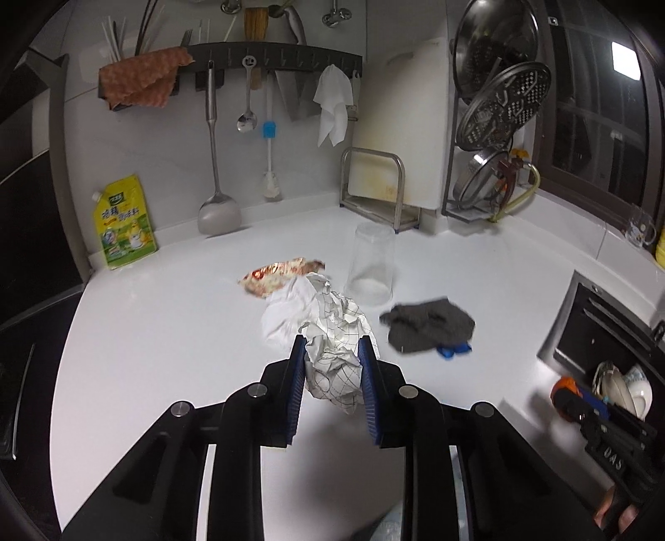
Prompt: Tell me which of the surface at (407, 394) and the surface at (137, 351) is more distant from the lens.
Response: The surface at (137, 351)

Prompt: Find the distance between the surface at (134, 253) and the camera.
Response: 16.6 inches

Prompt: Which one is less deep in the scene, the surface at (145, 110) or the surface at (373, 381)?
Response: The surface at (373, 381)

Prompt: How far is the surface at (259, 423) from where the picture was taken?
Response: 2.6 inches

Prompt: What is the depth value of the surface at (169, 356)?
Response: 9.6 inches

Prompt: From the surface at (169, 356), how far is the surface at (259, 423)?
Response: 9.8 inches

